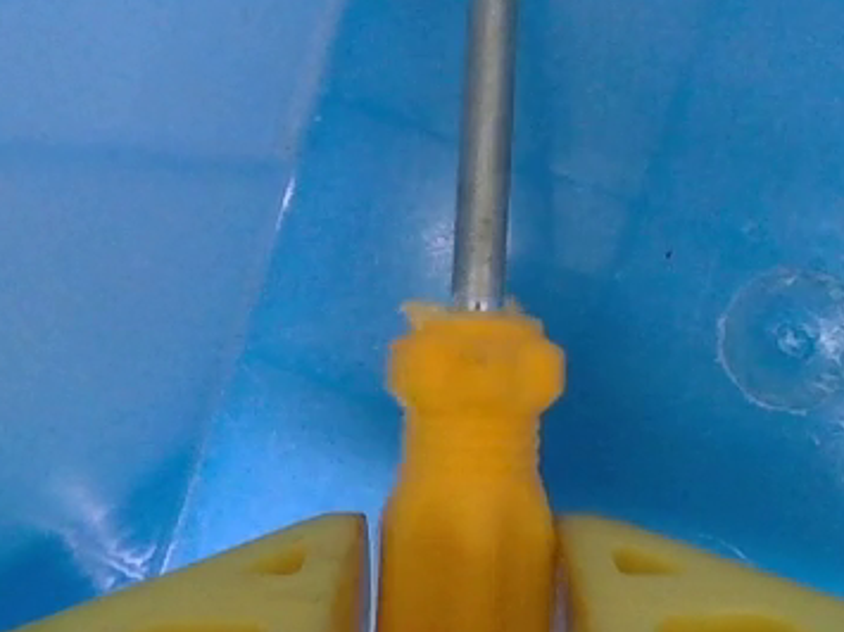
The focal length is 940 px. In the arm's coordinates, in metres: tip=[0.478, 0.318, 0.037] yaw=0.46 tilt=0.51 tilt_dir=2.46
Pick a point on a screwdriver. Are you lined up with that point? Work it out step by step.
Screwdriver: at (471, 578)
Where the gripper would land: (460, 560)
Error right in the picture ≈ 0.004 m
Error up in the picture ≈ 0.004 m
Picture right, in the arm's axes = (cos(yaw), sin(yaw)) = (cos(0.46), sin(0.46)) = (0.896, 0.444)
Picture up, in the arm's axes = (-sin(yaw), cos(yaw)) = (-0.444, 0.896)
Move = error right × picture right + error up × picture up = 0.004 × (0.896, 0.444) + 0.004 × (-0.444, 0.896) = (0.002, 0.005) m
Target = tip + move = (0.478, 0.318) + (0.002, 0.005) = (0.480, 0.323) m
Distance to move = √(0.002² + 0.005²) = 0.005 m
Lined up (within 0.02 m)? 0.005 < 0.02, so yes
